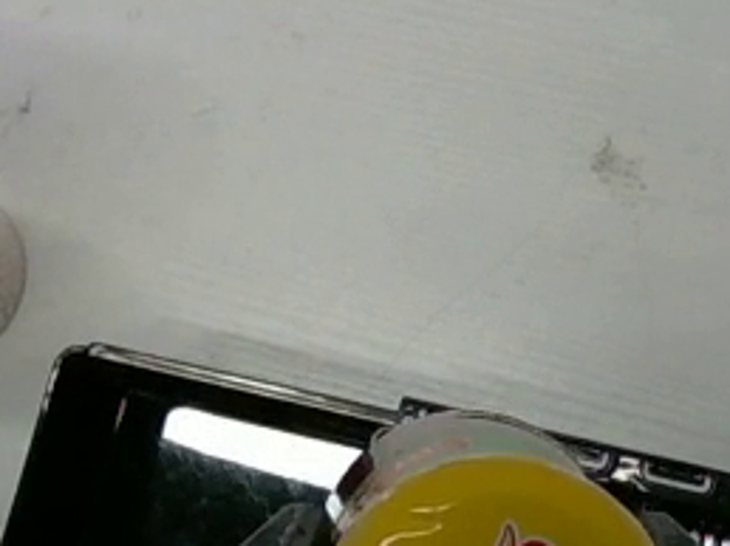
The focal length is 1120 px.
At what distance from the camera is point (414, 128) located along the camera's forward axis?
1.195ft

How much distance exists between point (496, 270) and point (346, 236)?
0.159 ft

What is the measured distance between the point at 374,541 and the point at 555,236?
263 millimetres

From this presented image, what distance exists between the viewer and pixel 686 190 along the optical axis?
1.140 ft

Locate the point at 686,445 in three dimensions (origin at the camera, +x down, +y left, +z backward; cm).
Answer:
(5.2, -9.7, -32.6)

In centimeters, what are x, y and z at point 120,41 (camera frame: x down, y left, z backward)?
(-7.6, 8.0, -38.5)

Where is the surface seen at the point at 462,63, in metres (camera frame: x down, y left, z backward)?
(-0.067, -0.032, -0.368)

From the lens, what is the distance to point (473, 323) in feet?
1.130

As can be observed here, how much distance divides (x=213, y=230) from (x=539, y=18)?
12.6 cm

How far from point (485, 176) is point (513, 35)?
1.95 inches

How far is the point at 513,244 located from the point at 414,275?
0.033m

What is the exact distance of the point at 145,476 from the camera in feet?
1.113

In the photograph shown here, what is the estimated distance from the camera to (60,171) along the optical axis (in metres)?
0.375

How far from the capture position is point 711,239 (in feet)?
1.122

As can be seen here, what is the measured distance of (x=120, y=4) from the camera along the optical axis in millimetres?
389

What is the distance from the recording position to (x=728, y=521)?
0.288m

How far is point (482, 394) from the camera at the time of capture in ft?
1.108
